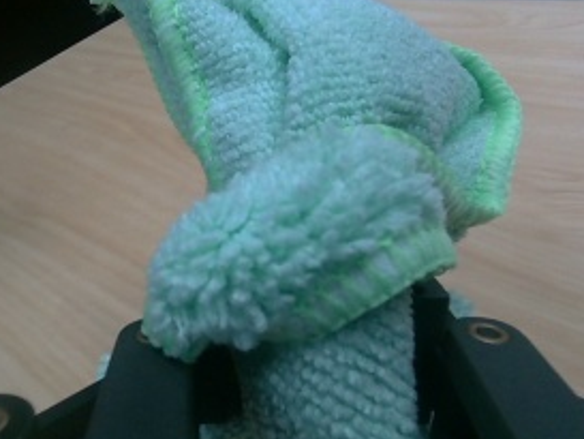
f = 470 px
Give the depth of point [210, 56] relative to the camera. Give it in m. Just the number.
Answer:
0.079
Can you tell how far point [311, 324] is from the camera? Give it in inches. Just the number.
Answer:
2.6
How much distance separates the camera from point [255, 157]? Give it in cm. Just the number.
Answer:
7.5
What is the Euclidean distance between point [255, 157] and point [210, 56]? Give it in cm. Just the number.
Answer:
2.0
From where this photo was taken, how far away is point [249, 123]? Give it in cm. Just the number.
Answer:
7.6
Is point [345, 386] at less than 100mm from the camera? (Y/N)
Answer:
Y
